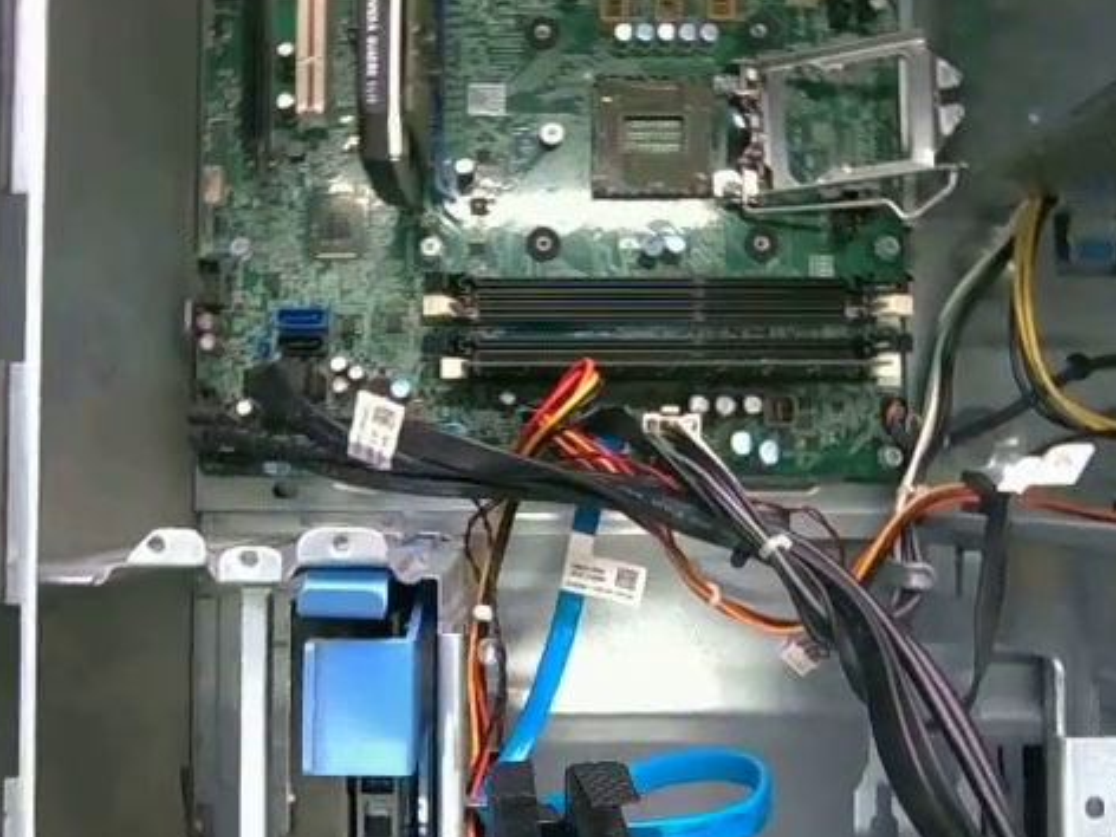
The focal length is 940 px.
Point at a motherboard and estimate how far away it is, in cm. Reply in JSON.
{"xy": [542, 117], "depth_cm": 32.6}
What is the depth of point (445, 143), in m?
0.32
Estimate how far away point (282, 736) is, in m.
0.19
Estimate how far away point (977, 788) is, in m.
0.22
